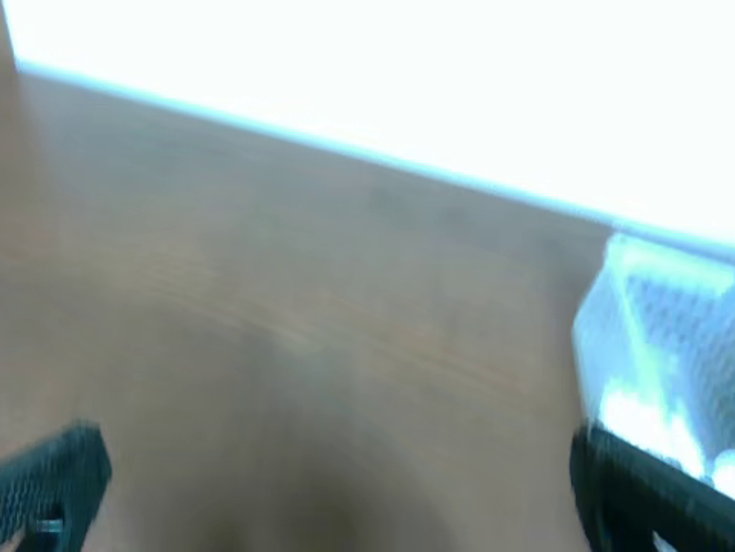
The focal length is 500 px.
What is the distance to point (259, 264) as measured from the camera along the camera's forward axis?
0.430 metres

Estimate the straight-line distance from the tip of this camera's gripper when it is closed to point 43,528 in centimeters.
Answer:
5.0

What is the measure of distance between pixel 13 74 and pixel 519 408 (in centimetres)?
70.7

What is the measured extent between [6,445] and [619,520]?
31.1 cm

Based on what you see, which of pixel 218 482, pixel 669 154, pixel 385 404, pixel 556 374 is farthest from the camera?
pixel 669 154

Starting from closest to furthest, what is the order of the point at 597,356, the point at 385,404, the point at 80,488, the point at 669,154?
the point at 80,488, the point at 385,404, the point at 597,356, the point at 669,154

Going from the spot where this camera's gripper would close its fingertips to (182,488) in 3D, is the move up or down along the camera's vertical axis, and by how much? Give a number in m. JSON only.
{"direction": "down", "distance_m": 0.086}

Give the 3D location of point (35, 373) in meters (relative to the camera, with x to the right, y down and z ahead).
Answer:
(-0.213, 0.062, 0.302)

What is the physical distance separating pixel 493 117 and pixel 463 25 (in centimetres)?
11.0

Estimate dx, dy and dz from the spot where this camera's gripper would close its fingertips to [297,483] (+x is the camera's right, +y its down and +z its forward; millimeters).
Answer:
(-34, 89, 196)

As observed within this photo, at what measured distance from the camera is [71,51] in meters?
0.605

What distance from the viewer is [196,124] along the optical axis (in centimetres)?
60.1

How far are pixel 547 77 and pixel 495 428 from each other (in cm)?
40.1

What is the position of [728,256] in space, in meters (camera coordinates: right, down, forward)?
(0.442, -0.023, 0.639)

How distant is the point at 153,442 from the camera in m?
0.288

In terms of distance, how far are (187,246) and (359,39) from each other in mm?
310

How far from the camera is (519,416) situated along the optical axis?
36.9cm

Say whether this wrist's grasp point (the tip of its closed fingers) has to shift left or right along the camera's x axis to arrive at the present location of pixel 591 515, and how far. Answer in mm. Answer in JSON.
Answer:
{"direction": "right", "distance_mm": 47}

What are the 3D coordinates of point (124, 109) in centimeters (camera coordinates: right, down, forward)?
(-30.0, -20.5, 59.2)

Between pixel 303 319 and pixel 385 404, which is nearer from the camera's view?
pixel 385 404

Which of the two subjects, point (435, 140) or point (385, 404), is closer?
point (385, 404)

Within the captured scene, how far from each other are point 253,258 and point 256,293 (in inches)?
1.79

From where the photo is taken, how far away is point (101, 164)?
493 millimetres

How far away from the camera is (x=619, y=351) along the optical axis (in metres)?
0.347

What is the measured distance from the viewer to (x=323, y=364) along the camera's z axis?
0.363 m

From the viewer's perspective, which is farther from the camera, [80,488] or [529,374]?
[529,374]

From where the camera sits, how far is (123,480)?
0.267 meters
